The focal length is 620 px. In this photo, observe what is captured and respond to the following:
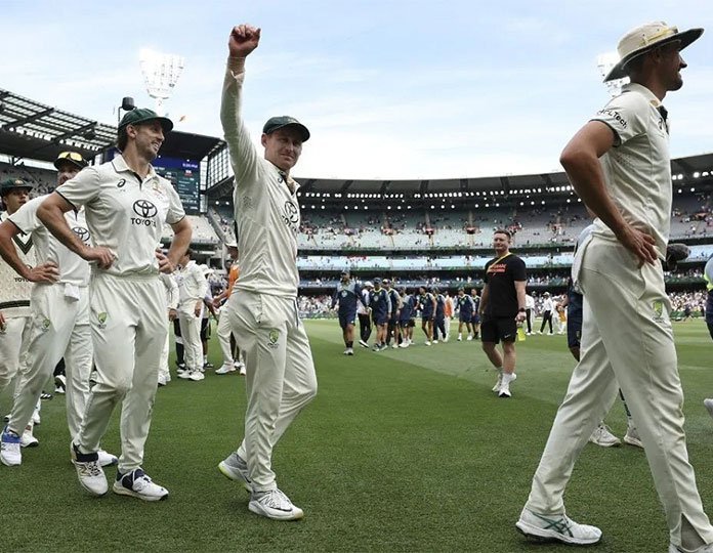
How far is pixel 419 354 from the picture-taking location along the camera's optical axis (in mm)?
16312

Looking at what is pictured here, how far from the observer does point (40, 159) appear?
55188 millimetres

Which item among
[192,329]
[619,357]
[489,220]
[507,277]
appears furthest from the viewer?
[489,220]

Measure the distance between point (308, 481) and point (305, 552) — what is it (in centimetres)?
129

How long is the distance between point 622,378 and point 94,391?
10.1ft

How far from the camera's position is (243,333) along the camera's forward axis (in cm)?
367

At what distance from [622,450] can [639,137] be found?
3310mm

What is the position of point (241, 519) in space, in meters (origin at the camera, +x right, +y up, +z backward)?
(-0.65, -1.38, -3.48)

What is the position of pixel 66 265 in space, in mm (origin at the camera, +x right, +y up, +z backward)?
(-2462, 91, -5219)

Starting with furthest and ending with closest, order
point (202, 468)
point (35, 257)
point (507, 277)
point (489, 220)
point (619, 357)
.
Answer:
point (489, 220)
point (507, 277)
point (35, 257)
point (202, 468)
point (619, 357)

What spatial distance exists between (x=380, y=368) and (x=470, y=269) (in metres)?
62.1

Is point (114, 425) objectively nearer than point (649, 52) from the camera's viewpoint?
No

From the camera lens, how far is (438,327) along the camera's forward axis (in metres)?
21.8

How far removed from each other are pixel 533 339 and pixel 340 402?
15.9 meters

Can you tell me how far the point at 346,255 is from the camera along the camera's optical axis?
7656cm

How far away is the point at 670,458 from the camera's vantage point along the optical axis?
282cm

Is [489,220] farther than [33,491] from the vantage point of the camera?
Yes

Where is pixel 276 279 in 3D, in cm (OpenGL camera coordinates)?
(-48, -2, -370)

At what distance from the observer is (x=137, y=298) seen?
3.97 metres

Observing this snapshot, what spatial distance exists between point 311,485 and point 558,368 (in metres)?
9.17

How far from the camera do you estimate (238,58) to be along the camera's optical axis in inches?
126

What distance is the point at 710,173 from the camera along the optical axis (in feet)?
203

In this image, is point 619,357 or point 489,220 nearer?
point 619,357
